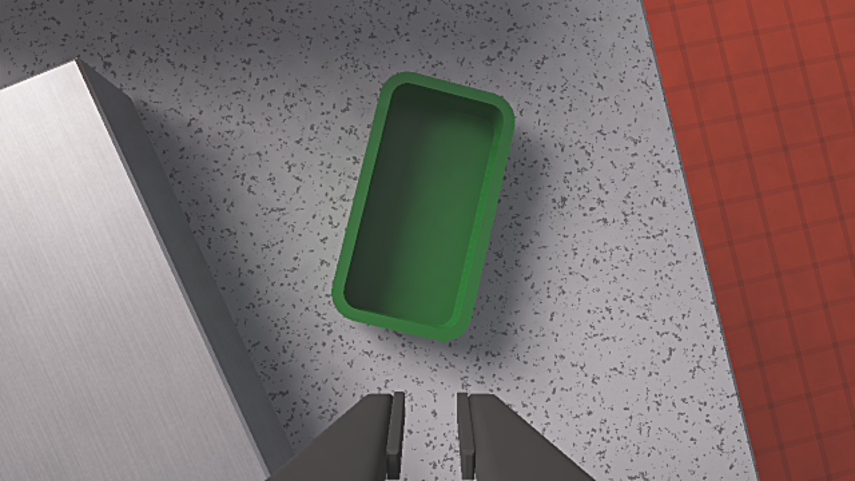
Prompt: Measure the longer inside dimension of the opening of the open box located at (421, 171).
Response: 6 cm

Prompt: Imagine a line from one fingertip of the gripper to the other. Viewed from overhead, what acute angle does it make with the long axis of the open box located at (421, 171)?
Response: 77 degrees

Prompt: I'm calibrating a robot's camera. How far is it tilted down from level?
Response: 83 degrees

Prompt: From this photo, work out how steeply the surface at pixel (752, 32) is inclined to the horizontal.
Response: 0 degrees

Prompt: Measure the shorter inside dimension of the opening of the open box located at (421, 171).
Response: 3 cm

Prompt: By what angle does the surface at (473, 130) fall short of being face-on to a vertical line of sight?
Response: 0 degrees

